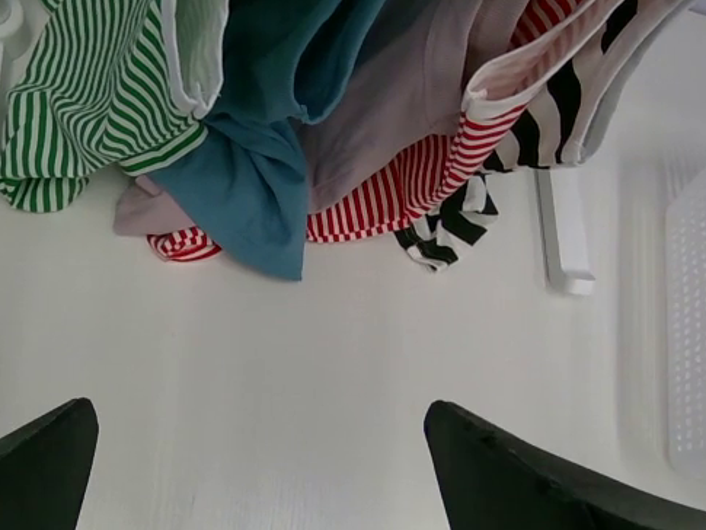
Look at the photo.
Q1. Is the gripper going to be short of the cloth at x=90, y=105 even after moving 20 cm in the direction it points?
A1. Yes

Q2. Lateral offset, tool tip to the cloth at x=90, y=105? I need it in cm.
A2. From here, 11.7 cm left.

